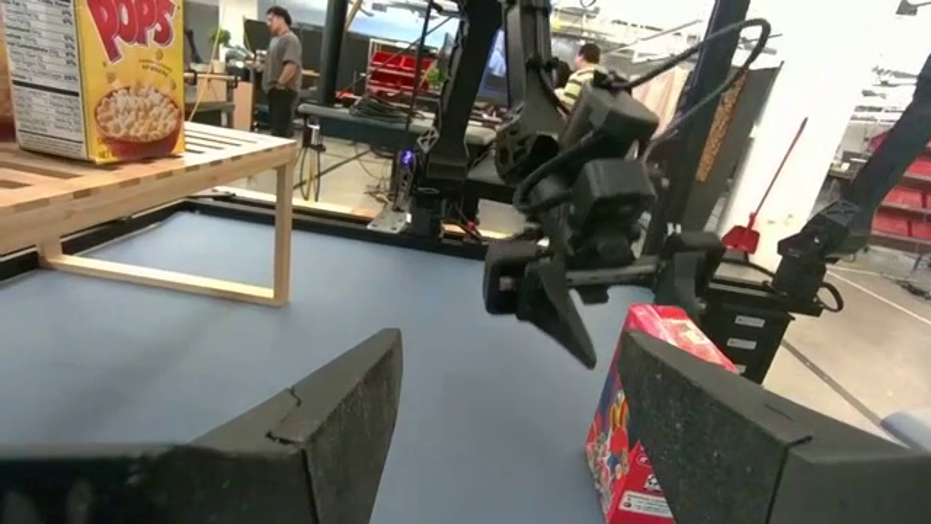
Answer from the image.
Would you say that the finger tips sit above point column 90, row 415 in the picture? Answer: yes
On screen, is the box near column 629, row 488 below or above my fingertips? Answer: below
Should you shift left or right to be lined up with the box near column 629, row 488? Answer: right
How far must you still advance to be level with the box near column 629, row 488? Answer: 12.0 cm
